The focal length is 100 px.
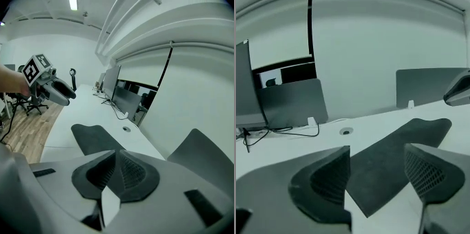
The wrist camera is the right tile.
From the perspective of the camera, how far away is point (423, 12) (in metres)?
0.510

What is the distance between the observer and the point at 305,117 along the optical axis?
0.584 m

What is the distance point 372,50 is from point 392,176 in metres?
0.797

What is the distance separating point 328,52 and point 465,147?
94.6cm

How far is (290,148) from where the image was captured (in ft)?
1.490

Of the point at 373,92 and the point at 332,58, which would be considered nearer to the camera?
the point at 332,58

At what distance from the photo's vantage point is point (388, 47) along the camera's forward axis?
671mm

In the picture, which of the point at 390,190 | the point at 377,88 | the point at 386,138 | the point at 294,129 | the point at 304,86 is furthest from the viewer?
the point at 377,88

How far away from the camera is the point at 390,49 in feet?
2.229

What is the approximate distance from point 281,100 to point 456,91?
29.48 inches

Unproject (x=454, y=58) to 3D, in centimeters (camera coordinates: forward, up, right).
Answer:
(69.5, 61.7, 112.4)

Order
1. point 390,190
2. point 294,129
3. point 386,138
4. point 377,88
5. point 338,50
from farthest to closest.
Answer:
point 377,88 → point 338,50 → point 294,129 → point 386,138 → point 390,190

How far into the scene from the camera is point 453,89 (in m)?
0.179

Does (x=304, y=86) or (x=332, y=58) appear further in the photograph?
(x=332, y=58)

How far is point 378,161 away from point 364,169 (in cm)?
5.0

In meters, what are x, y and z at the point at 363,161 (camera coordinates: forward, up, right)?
(0.332, -0.143, 0.030)

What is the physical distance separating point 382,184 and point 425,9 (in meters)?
1.333

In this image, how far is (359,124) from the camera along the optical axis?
56.0 centimetres

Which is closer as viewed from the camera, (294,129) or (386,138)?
(386,138)

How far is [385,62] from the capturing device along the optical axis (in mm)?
725

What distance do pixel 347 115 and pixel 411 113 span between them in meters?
0.517

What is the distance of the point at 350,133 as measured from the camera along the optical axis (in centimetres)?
49.5

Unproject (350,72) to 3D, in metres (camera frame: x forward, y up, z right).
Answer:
(0.753, 0.336, -0.027)
